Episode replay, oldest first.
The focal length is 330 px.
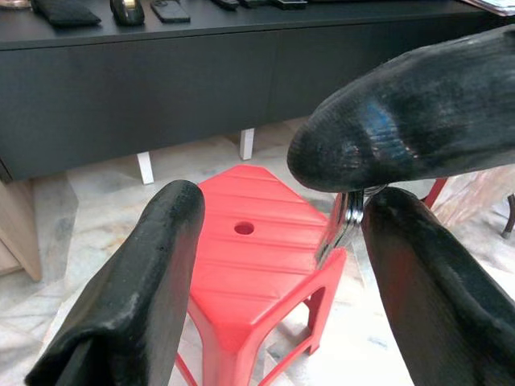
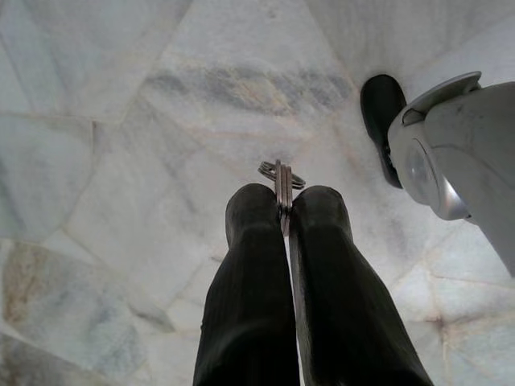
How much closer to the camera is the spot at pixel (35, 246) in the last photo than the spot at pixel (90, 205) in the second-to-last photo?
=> 223 mm
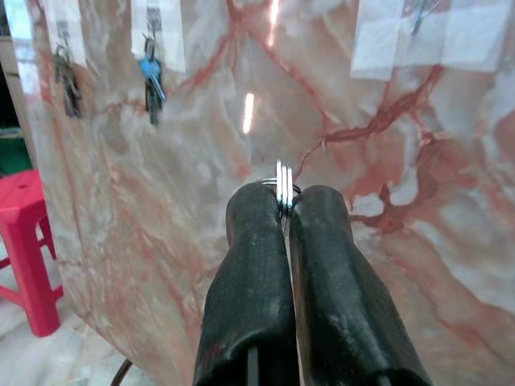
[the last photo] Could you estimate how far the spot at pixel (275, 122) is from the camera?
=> 338 mm
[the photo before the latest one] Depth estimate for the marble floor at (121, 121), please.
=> 702 mm
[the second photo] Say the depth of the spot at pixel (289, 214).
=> 94 mm
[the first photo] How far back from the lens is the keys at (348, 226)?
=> 94 mm
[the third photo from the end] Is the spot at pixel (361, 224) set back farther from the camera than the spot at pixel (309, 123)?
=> yes
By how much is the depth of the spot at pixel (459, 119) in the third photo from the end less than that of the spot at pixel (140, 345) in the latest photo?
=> 600 mm
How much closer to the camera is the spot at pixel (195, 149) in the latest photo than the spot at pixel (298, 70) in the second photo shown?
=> 171 mm
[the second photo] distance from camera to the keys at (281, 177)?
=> 100 mm
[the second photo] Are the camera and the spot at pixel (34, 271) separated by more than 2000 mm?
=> no
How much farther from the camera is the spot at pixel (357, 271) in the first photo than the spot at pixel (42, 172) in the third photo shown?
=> 313 mm
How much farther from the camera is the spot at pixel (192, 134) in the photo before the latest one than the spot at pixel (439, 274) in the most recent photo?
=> 375 mm
